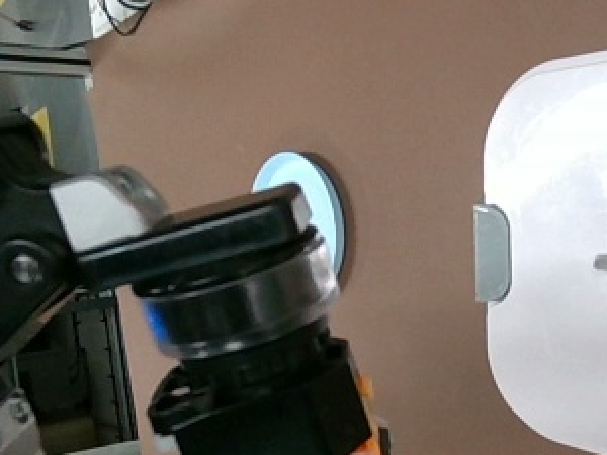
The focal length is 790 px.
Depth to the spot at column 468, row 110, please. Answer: 717 mm
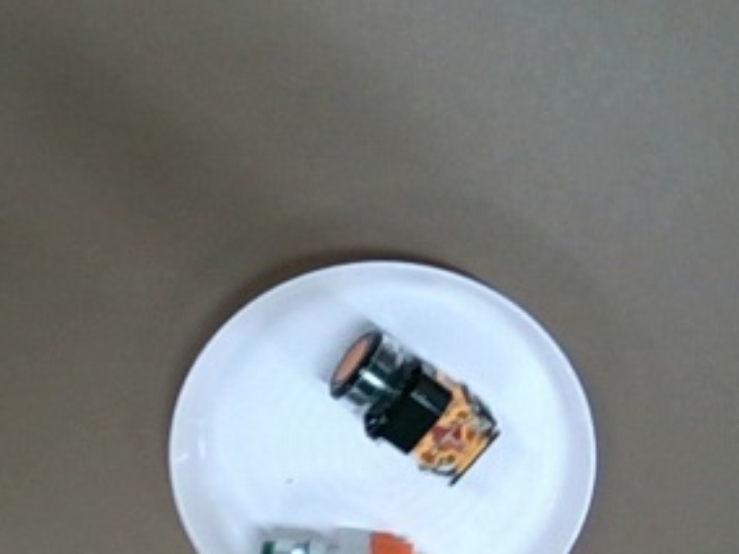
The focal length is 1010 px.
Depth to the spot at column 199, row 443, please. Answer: 445 mm
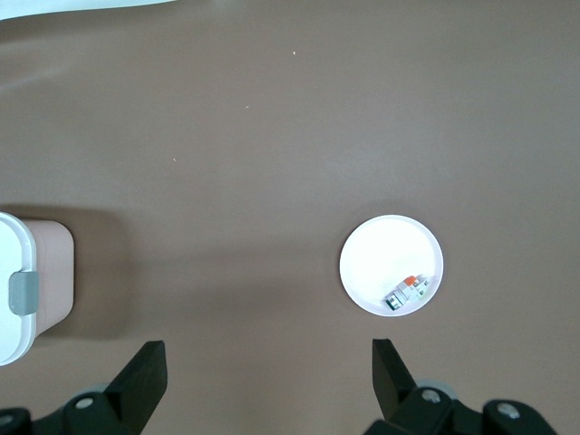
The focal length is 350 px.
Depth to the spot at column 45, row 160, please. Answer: 669 mm
